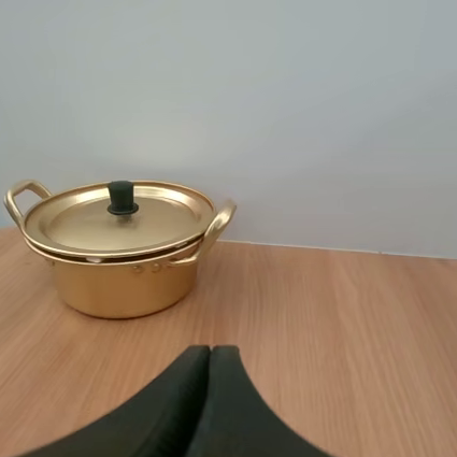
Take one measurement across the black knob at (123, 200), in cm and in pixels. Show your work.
Actual size ~ 3.1 cm
Edge pixels: (123, 181), (123, 215)
Size in pixels = 215 - 181 = 34 px
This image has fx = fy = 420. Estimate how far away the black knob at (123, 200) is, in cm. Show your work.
Depth = focal length * actual size / size in pixels = 420 * 3.1 / 34 = 38.3 cm
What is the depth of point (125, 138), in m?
0.460
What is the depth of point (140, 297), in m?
0.348
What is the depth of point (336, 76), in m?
0.413
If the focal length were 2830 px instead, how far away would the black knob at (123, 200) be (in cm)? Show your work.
Depth = focal length * actual size / size in pixels = 2830 * 3.1 / 34 = 258.0 cm
